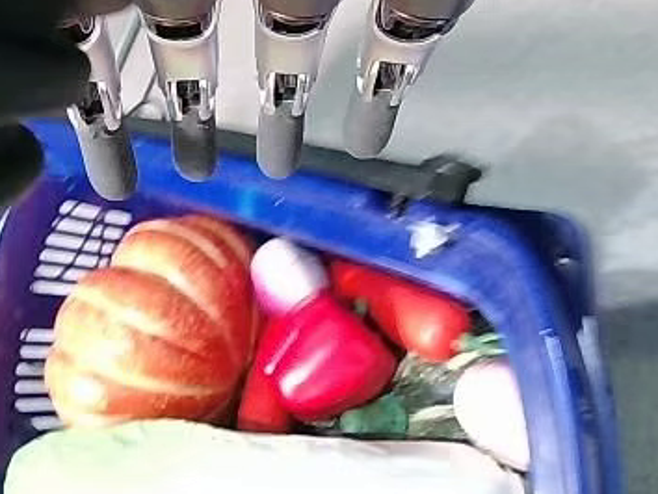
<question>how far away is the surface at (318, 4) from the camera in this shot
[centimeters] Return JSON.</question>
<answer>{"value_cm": 13.0}</answer>
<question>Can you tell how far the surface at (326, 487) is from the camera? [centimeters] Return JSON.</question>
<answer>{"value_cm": 35.2}</answer>
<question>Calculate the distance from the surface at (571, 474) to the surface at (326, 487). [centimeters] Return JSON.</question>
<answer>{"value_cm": 16.7}</answer>
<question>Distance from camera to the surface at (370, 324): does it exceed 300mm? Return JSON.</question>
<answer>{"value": true}</answer>
